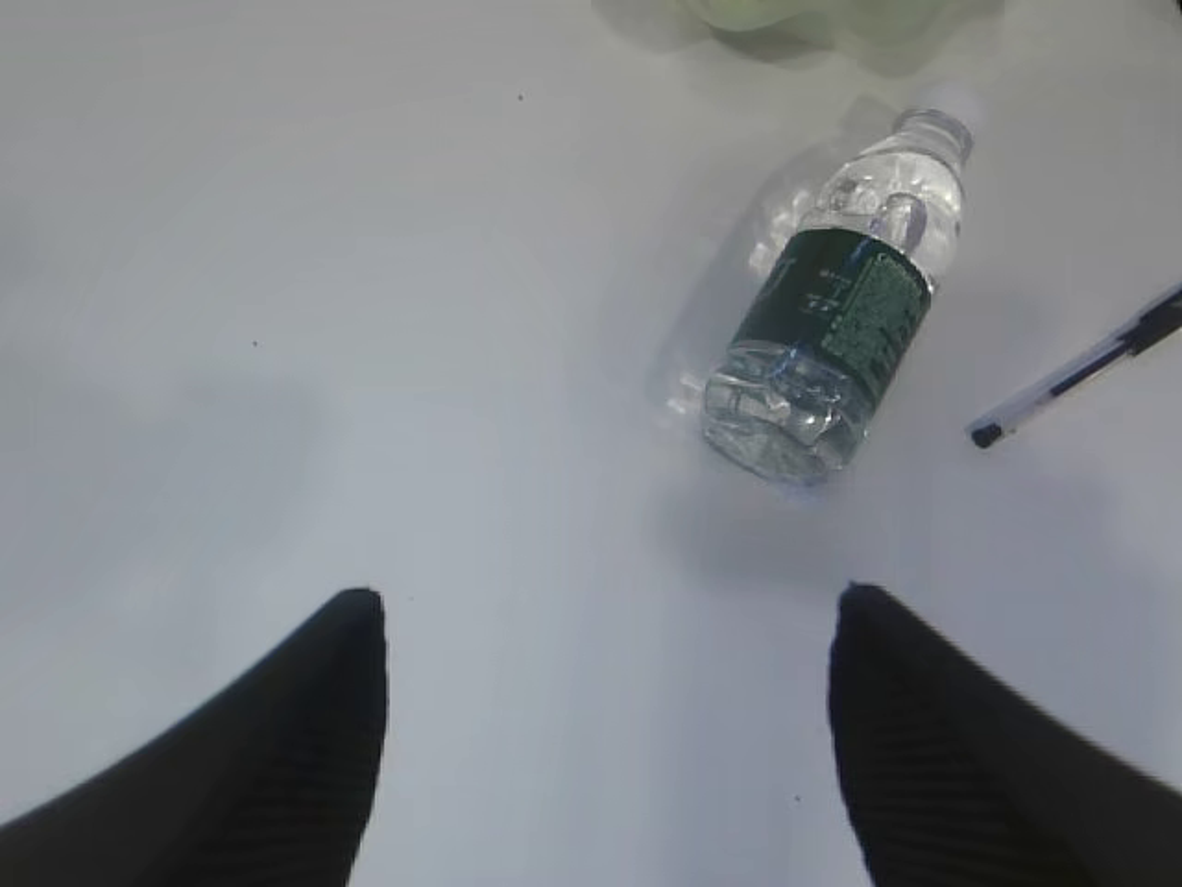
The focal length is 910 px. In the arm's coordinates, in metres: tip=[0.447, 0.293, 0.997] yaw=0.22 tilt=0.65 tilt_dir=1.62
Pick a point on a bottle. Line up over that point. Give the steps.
Bottle: at (795, 396)
Spot straight below the gripper: (522, 663)
Offset right in the image ≈ 0.089 m
Offset up in the image ≈ 0.090 m
Image right, in the arm's axes = (cos(yaw), sin(yaw)) = (cos(0.22), sin(0.22)) = (0.976, 0.218)
Image up, in the arm's axes = (-sin(yaw), cos(yaw)) = (-0.218, 0.976)
Move = offset right × image right + offset up × image up = 0.089 × (0.976, 0.218) + 0.090 × (-0.218, 0.976) = (0.067, 0.107) m
Target = tip + move = (0.447, 0.293) + (0.067, 0.107) = (0.514, 0.400) m
Distance to move = √(0.067² + 0.107²) = 0.126 m
Lined up before moving (within 0.02 m)? 0.126 ≥ 0.02, so no
